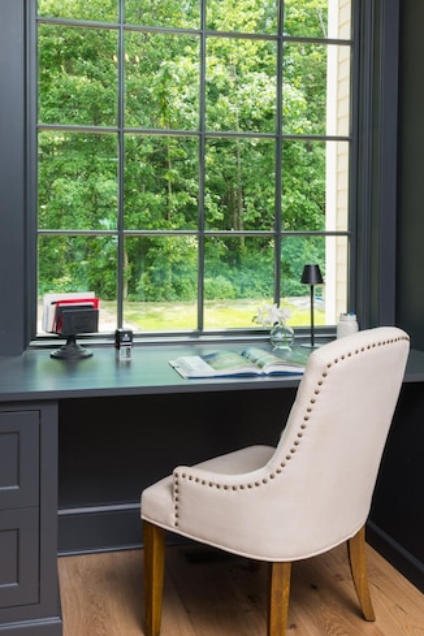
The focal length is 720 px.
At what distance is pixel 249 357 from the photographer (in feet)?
8.54

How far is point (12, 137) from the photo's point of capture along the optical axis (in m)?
2.61

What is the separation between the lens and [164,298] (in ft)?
9.72

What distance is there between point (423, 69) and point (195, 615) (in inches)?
85.2

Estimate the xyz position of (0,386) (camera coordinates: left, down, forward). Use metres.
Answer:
(0.64, 0.20, 2.17)

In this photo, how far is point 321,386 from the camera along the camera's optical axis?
1.88 metres

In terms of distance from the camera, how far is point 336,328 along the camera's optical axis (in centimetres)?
316

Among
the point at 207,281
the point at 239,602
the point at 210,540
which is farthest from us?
the point at 207,281

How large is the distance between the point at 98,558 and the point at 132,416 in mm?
543

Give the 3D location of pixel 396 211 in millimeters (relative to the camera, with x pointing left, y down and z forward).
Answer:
(-778, -456, 3050)

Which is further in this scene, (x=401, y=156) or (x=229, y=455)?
(x=401, y=156)

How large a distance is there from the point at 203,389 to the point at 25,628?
876 mm

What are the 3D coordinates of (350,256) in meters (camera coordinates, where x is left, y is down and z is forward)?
(-0.60, -0.27, 3.15)

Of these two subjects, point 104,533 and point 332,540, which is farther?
point 104,533

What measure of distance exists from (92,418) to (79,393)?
0.66 metres

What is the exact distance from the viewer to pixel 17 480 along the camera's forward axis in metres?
2.16

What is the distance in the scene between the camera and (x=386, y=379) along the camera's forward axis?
2.04 metres

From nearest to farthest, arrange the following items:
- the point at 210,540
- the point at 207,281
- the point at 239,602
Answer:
the point at 210,540
the point at 239,602
the point at 207,281

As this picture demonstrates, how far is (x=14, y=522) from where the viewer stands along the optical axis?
216 cm

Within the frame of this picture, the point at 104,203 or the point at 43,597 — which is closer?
the point at 43,597

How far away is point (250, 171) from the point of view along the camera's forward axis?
3002mm

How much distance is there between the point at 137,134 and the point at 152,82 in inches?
8.7

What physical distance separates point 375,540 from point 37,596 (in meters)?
1.41
